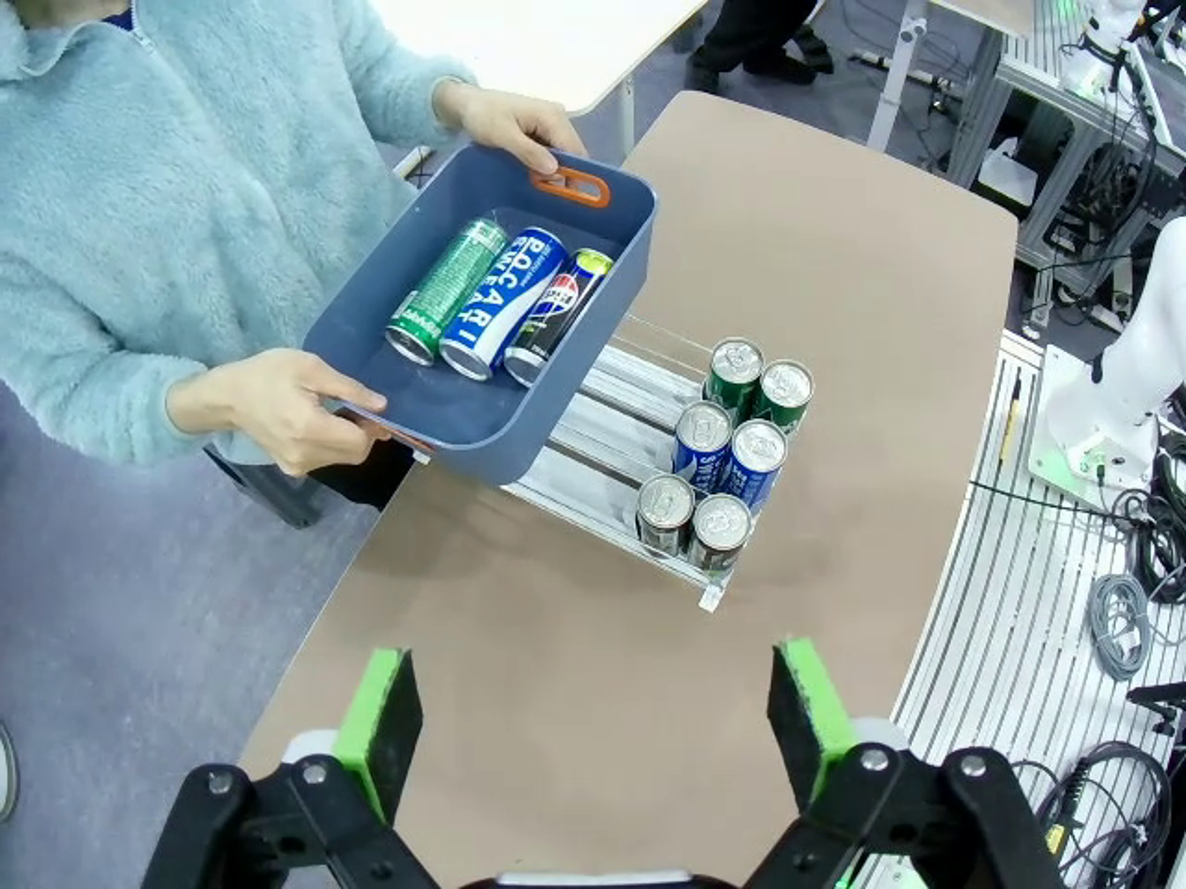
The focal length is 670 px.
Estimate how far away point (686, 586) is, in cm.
68.1
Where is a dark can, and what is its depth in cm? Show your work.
Position in the image: (664, 499)
Edge pixels: (638, 509), (689, 518)
Apparent size = sqrt((689 - 638)^2 + (518 - 509)^2) = 52 px
Real size: about 4.6 cm
Distance = focal length * real size / apparent size = 670 * 4.6 / 52 = 59.3 cm
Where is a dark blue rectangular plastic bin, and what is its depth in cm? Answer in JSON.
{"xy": [504, 445], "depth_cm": 48.9}
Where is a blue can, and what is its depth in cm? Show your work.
Position in the image: (475, 341)
Edge pixels: (457, 369), (546, 232)
Apparent size = sqrt((546 - 457)^2 + (369 - 232)^2) = 163 px
Real size: about 14.5 cm
Distance = focal length * real size / apparent size = 670 * 14.5 / 163 = 59.6 cm
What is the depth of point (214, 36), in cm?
43.6
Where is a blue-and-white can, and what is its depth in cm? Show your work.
Position in the image: (760, 443)
Edge pixels: (731, 452), (778, 474)
Apparent size = sqrt((778 - 731)^2 + (474 - 452)^2) = 52 px
Real size: about 4.7 cm
Distance = focal length * real size / apparent size = 670 * 4.7 / 52 = 60.6 cm
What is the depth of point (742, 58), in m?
2.095
